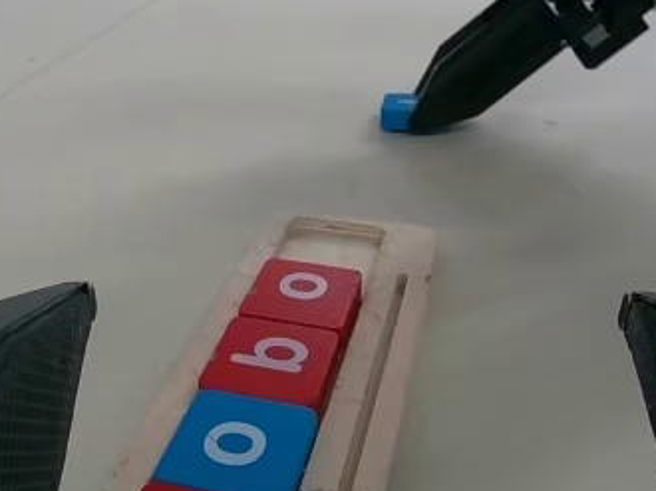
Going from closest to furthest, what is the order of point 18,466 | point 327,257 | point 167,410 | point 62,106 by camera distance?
1. point 18,466
2. point 167,410
3. point 327,257
4. point 62,106

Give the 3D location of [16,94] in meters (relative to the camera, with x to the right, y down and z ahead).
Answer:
(-0.160, -0.078, 0.400)

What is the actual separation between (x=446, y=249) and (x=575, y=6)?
10.7 centimetres

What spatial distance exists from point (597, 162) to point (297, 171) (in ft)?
0.43

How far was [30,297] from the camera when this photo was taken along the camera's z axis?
0.294ft

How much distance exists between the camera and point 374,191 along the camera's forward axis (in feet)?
1.03

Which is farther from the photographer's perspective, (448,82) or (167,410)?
(448,82)

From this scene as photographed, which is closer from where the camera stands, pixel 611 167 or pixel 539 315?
pixel 539 315

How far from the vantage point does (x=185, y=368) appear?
0.21 m

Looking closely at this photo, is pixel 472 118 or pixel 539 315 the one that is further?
pixel 472 118

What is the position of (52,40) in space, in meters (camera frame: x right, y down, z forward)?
(-0.168, -0.125, 0.476)

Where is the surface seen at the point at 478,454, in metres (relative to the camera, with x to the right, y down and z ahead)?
(0.038, 0.053, 0.197)

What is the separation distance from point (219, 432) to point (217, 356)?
0.094ft

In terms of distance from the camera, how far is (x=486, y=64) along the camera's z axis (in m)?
0.33

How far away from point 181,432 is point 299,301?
60mm

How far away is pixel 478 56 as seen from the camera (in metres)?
0.33

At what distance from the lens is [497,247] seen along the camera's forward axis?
28.2 centimetres

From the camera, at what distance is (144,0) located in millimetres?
555

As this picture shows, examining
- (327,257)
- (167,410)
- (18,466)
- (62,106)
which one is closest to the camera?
(18,466)

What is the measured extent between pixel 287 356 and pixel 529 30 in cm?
18.2

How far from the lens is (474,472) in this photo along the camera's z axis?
0.19 meters

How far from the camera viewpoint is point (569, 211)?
308 millimetres

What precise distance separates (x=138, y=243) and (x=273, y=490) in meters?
0.13
